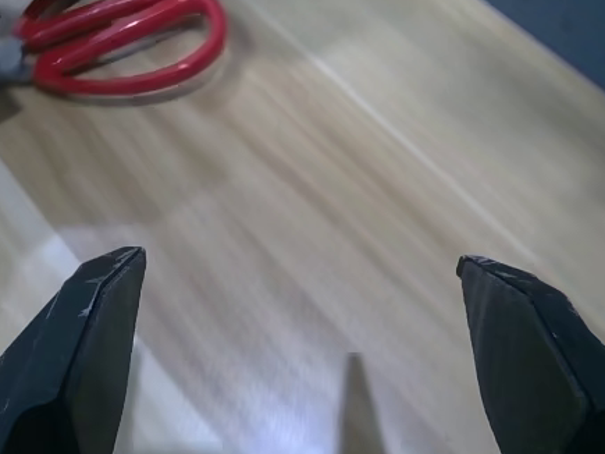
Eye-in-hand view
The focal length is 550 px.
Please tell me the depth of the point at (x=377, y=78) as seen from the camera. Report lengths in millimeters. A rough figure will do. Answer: About 250 millimeters
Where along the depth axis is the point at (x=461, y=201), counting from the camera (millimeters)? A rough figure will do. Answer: About 224 millimeters
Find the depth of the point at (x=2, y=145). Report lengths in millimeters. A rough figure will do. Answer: About 215 millimeters
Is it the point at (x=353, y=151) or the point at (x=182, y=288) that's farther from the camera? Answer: The point at (x=353, y=151)
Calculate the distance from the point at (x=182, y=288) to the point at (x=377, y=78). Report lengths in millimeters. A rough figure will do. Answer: About 129 millimeters
